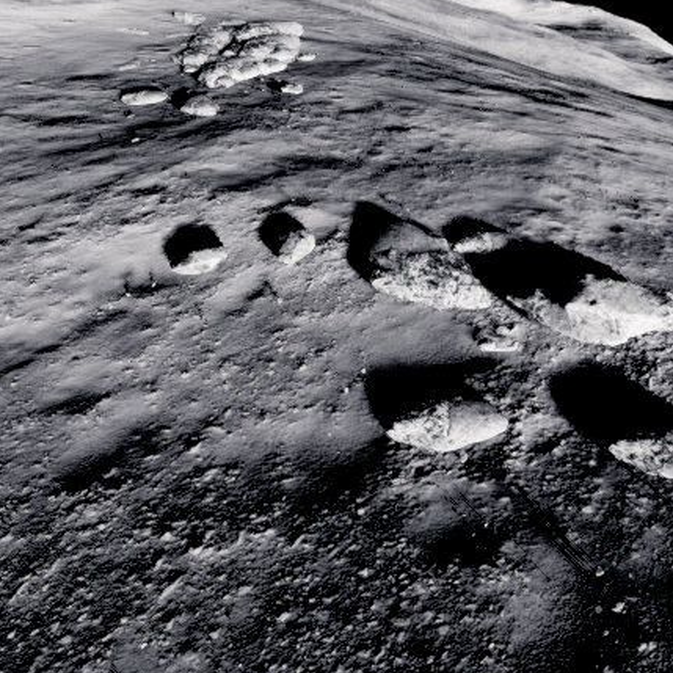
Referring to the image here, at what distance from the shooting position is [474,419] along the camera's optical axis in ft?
15.6

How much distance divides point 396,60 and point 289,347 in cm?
1322

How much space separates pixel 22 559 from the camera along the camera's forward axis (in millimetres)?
4347

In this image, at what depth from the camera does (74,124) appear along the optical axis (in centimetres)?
1139

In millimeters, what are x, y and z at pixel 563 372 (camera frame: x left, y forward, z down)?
(-2510, 5353, 383)

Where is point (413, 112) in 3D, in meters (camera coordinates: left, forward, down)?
(-1.84, 11.50, -5.32)

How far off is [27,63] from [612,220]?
15.6 meters

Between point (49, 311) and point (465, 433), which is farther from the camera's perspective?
point (49, 311)

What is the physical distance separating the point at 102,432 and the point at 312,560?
2626 mm

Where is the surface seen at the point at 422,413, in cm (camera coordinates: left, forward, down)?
(-85, 485, 73)

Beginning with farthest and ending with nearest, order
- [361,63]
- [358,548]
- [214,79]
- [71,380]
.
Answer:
[361,63] > [214,79] > [71,380] > [358,548]

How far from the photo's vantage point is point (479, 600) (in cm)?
369

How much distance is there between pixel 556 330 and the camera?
5.47m

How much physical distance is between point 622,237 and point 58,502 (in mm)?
8342

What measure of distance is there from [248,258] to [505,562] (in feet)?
16.7

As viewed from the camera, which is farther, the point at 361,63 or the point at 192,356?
the point at 361,63

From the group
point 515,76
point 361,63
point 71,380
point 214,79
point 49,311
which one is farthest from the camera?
point 515,76

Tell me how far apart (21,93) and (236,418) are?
40.0 feet

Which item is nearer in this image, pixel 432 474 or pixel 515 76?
pixel 432 474

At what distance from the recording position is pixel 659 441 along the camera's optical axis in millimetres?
4404

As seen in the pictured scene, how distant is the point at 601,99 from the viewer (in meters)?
21.6

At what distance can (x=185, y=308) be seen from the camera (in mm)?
6692

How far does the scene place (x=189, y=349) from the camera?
6.11 m
